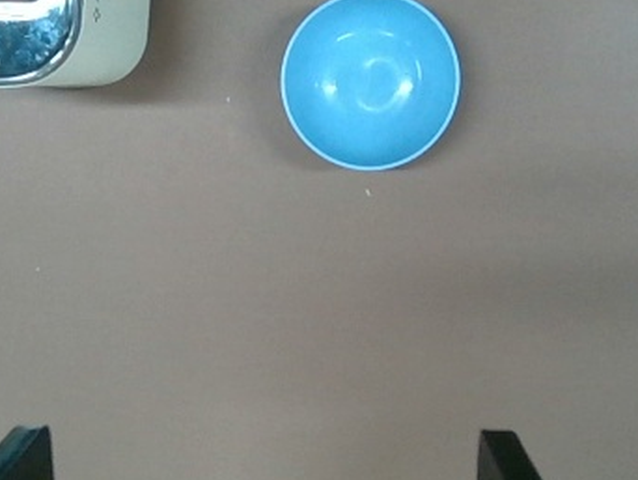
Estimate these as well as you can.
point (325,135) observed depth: 57.3 cm.
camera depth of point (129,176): 61.8 cm.
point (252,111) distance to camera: 60.4 cm.
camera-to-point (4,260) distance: 63.7 cm.
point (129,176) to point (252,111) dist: 12.1 cm.
